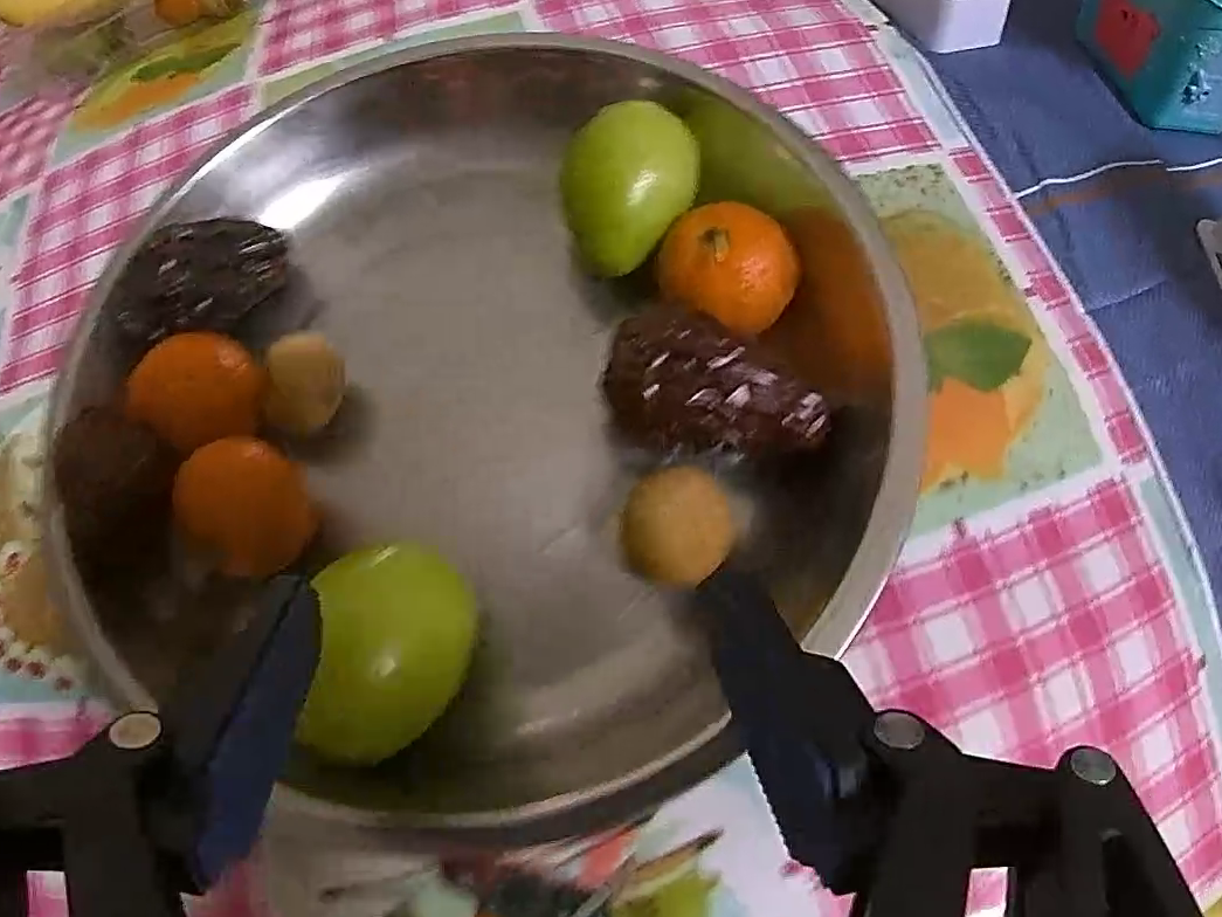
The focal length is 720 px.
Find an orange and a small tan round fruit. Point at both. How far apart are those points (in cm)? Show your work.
Orange: at (727, 264), depth ≈ 16.7 cm
Small tan round fruit: at (676, 529), depth ≈ 14.9 cm
Offset across the image ≈ 6.3 cm
Depth offset = 16.7 - 14.9 = 1.8 cm
Distance = √(offset across the image² + depth offset²) = √(6.3² + 1.8²) = 6.6 cm
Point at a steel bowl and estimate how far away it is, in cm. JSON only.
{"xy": [467, 151], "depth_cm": 23.4}
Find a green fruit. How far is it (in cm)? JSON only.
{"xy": [389, 652], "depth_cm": 13.5}
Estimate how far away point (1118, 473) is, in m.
0.15
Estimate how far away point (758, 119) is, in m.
0.18
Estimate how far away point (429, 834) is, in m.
0.12
